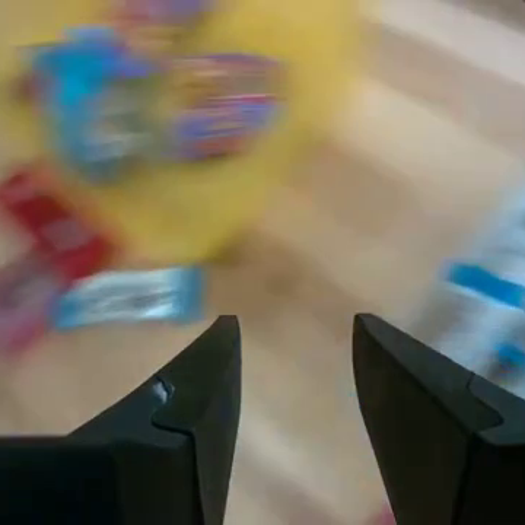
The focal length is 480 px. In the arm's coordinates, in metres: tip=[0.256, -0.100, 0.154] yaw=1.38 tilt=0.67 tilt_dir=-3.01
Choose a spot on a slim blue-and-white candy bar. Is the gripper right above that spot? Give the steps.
Slim blue-and-white candy bar: at (134, 296)
Spot straight below the gripper: (355, 371)
Offset right in the image ≈ -0.125 m
Offset up in the image ≈ 0.043 m
Image right, in the arm's axes = (cos(yaw), sin(yaw)) = (cos(1.38), sin(1.38)) = (0.190, 0.982)
Image up, in the arm's axes = (-sin(yaw), cos(yaw)) = (-0.982, 0.190)
Move = offset right × image right + offset up × image up = -0.125 × (0.190, 0.982) + 0.043 × (-0.982, 0.190) = (-0.066, -0.115) m
Target = tip + move = (0.256, -0.100) + (-0.066, -0.115) = (0.190, -0.215) m
Distance to move = √((-0.066)² + (-0.115)²) = 0.133 m
Lined up (within 0.02 m)? 0.133 ≥ 0.02, so no
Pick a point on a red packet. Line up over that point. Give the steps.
Red packet: at (69, 245)
Spot straight below the gripper: (355, 371)
Offset right in the image ≈ -0.176 m
Offset up in the image ≈ 0.079 m
Image right, in the arm's axes = (cos(yaw), sin(yaw)) = (cos(1.38), sin(1.38)) = (0.190, 0.982)
Image up, in the arm's axes = (-sin(yaw), cos(yaw)) = (-0.982, 0.190)
Move = offset right × image right + offset up × image up = -0.176 × (0.190, 0.982) + 0.079 × (-0.982, 0.190) = (-0.111, -0.158) m
Target = tip + move = (0.256, -0.100) + (-0.111, -0.158) = (0.145, -0.258) m
Distance to move = √((-0.111)² + (-0.158)²) = 0.193 m
Lined up before the move (within 0.02 m)? 0.193 ≥ 0.02, so no
